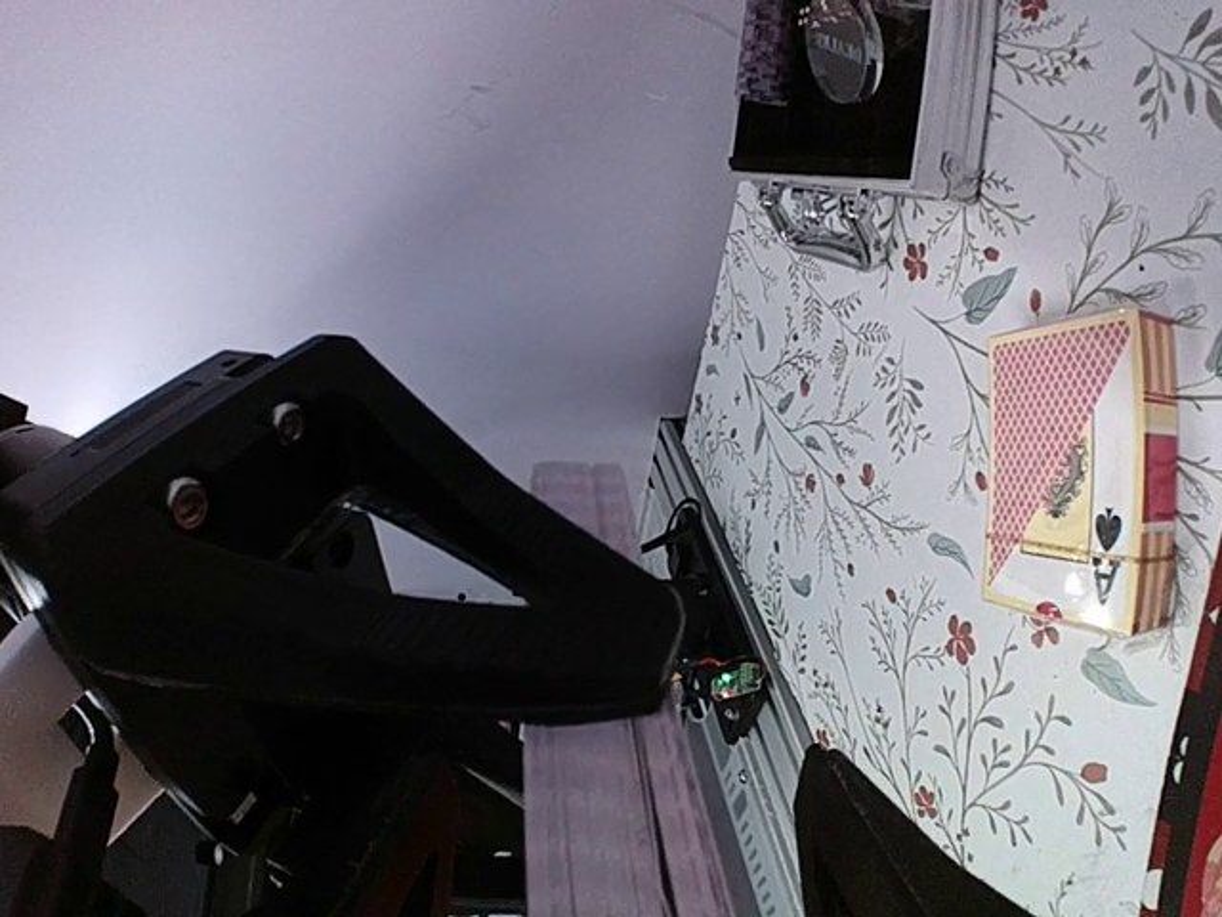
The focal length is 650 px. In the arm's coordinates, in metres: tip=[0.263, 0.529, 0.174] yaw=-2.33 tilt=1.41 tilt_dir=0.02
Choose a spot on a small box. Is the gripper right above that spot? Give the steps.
Small box: pixel (1079, 543)
Spot straight below the gripper: (623, 788)
Error right in the image ≈ -0.020 m, after correcting for the viewing angle (in raw pixels, the point is right of the landing spot)
Error up in the image ≈ 0.042 m
Image right, in the arm's axes = (cos(yaw), sin(yaw)) = (cos(-2.33), sin(-2.33)) = (-0.688, -0.725)
Image up, in the arm's axes = (-sin(yaw), cos(yaw)) = (0.725, -0.688)
Move = error right × image right + error up × image up = -0.020 × (-0.688, -0.725) + 0.042 × (0.725, -0.688) = (0.044, -0.014) m
Target = tip + move = (0.263, 0.529) + (0.044, -0.014) = (0.307, 0.515) m
Length of the move = √(0.044² + (-0.014)²) = 0.046 m
Lined up (within 0.02 m)? 0.046 ≥ 0.02, so no
